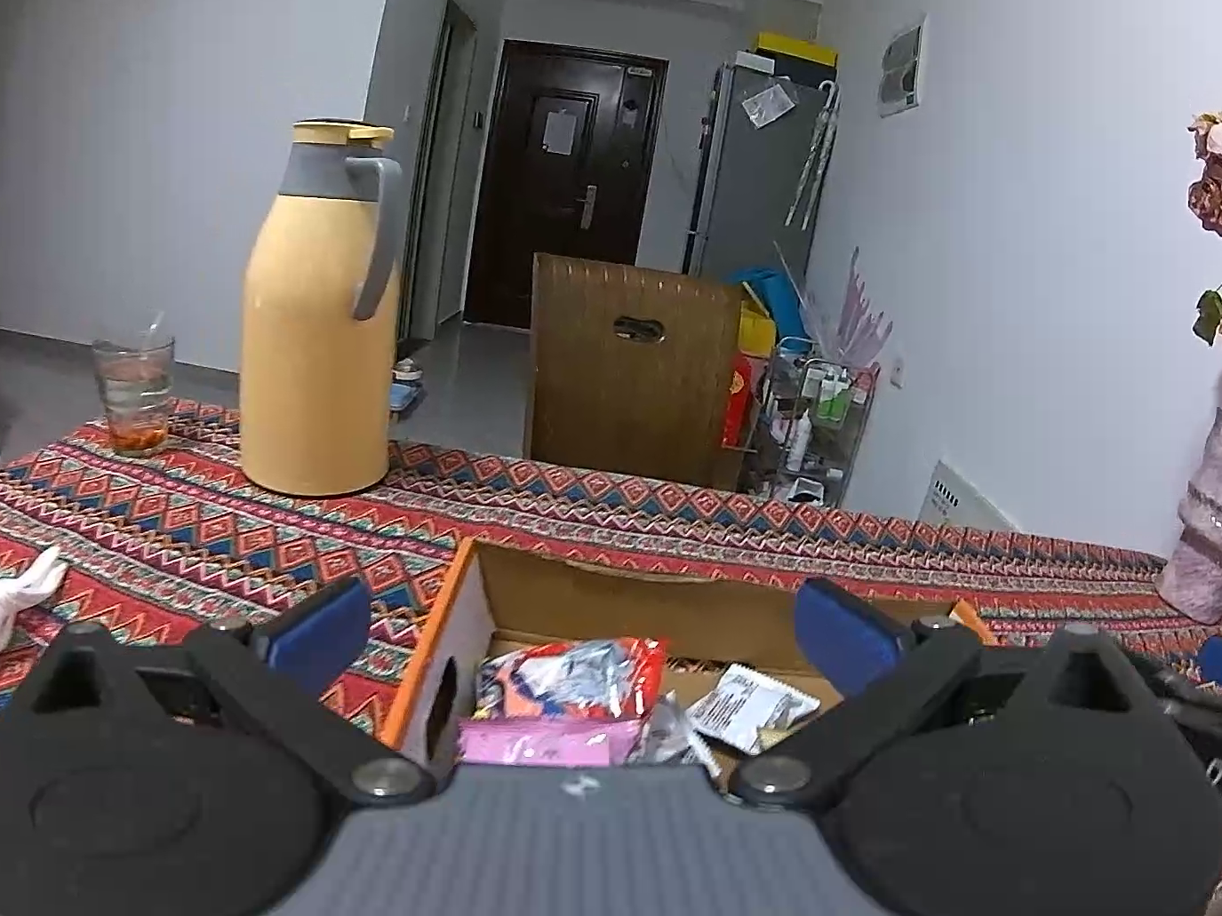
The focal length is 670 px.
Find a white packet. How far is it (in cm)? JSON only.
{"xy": [748, 706], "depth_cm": 34.3}
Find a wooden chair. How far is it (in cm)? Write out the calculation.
Pixel: (631, 378)
Edge pixels: (532, 357), (737, 386)
Span in the image = √((737 − 532)² + (386 − 357)²) = 207 px
Actual span ≈ 38.1 cm
Distance = focal length × actual span ÷ span in the image = 670 × 38.1 ÷ 207 = 123.3 cm
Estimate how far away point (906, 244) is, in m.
1.853
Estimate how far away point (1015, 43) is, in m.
1.189
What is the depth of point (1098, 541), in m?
0.866
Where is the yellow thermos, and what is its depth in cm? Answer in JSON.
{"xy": [319, 315], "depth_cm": 48.1}
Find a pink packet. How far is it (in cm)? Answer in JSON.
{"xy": [546, 741], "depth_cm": 23.9}
